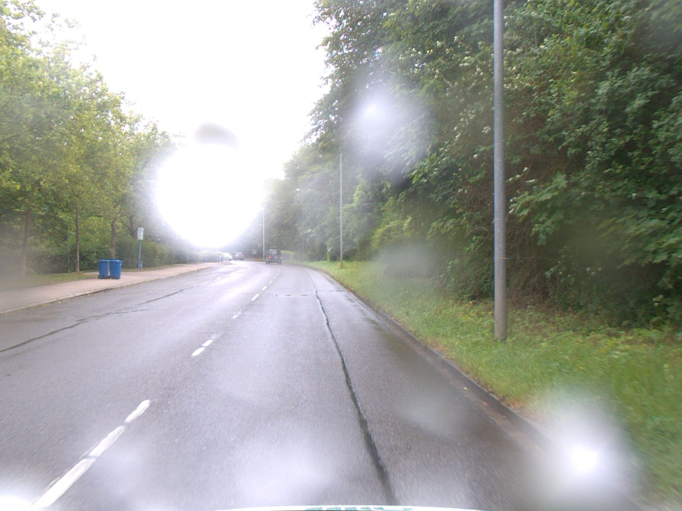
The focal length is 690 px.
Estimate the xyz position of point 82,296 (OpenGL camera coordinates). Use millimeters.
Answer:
(-9796, -1474, -25815)

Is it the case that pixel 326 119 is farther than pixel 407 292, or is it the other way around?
pixel 326 119

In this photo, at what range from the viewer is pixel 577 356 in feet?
24.3

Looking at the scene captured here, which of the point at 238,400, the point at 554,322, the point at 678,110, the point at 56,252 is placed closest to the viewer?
the point at 238,400

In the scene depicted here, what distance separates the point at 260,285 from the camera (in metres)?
29.4

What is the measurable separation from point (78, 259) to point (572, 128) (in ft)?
125

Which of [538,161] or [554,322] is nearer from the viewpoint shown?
[554,322]

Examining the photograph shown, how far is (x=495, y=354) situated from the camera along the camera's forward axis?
326 inches

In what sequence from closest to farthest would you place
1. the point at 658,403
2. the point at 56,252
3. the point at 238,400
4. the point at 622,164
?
the point at 658,403
the point at 238,400
the point at 622,164
the point at 56,252

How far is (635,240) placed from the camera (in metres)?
8.44

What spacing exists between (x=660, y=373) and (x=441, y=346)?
173 inches

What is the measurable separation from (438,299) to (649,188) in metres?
6.75

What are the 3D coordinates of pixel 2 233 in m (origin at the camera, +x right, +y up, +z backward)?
(-19.07, 1.17, -38.27)

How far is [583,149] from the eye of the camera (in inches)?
399

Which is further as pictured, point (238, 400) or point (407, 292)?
point (407, 292)

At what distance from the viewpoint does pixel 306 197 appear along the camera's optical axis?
239ft

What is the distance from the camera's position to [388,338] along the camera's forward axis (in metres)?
12.0

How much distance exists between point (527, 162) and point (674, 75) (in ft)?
8.91

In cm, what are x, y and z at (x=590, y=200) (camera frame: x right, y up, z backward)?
(354, 74, -983)

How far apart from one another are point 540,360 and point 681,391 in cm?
190

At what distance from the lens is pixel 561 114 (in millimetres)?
9563

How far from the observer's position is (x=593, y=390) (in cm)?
628

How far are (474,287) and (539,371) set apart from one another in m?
9.45
